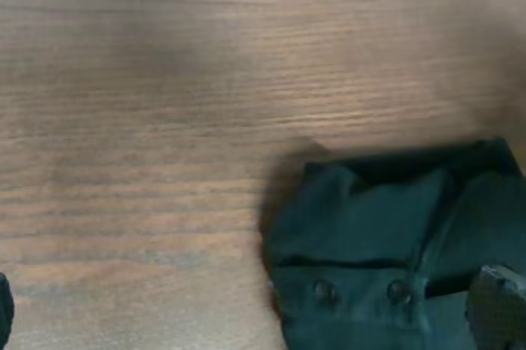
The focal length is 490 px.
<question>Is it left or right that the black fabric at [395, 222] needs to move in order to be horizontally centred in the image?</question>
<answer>left</answer>
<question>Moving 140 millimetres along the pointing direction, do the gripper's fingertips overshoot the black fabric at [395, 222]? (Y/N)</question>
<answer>N</answer>
